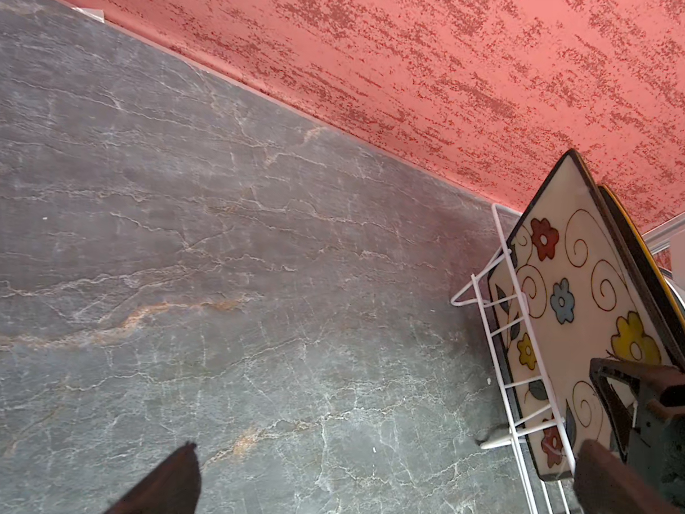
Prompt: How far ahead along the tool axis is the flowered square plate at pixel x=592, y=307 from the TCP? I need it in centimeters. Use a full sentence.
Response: The gripper's remaining advance to be level with the flowered square plate at pixel x=592, y=307 is 18.3 centimeters.

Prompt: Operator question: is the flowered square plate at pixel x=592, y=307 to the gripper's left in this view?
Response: Nope.

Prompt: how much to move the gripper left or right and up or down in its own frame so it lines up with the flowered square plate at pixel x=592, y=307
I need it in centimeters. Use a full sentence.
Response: It's 16.3 centimeters to the right and 8.4 centimeters down in the gripper's frame.

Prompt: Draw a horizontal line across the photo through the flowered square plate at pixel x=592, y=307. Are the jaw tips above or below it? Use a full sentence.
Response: The jaw tips appear below the flowered square plate at pixel x=592, y=307 in the photo.

